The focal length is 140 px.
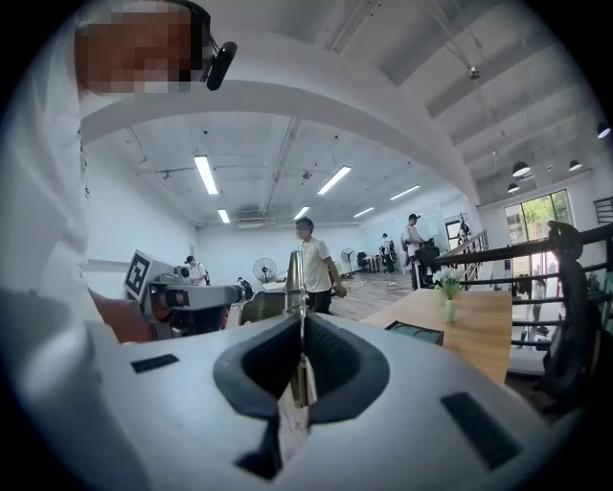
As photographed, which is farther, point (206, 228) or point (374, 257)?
point (374, 257)

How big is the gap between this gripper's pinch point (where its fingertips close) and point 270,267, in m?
4.903

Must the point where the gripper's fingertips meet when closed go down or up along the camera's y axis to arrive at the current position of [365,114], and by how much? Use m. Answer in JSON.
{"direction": "up", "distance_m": 1.003}

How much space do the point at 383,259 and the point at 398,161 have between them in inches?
146.89

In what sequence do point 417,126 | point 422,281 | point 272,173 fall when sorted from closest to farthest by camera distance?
1. point 417,126
2. point 422,281
3. point 272,173

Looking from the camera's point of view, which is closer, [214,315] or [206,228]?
[214,315]

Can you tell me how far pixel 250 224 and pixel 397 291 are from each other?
536.7cm

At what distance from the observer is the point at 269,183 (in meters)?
3.869

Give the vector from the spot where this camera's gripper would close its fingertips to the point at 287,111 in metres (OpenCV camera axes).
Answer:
(-0.116, -0.927, 0.656)

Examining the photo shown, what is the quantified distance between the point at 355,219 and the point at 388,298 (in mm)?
4680

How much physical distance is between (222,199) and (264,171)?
1.804 metres

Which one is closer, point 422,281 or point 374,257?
point 422,281

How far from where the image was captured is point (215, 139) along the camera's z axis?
1.981m

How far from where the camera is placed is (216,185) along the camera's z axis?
3289 millimetres

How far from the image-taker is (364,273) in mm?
6404

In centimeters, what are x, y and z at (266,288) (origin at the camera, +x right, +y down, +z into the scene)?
(-78.4, 90.0, 274.3)

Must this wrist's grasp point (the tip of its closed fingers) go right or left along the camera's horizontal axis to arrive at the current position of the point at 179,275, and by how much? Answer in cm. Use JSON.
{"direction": "left", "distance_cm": 20.4}

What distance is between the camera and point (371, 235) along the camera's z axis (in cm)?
674.8

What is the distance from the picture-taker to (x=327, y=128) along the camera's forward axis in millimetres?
2451

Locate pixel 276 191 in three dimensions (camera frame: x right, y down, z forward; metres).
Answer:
(-0.990, -1.709, 4.576)

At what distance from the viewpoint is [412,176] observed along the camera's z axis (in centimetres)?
456.7

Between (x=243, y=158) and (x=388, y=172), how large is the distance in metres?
4.608

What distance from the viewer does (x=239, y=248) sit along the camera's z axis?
531.7 centimetres

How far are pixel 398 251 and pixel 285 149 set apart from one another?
5.721 m

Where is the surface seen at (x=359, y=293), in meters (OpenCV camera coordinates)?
(1.480, 1.415, 3.744)

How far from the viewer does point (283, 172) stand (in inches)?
143.56

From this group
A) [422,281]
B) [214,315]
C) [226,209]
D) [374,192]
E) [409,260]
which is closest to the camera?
[214,315]
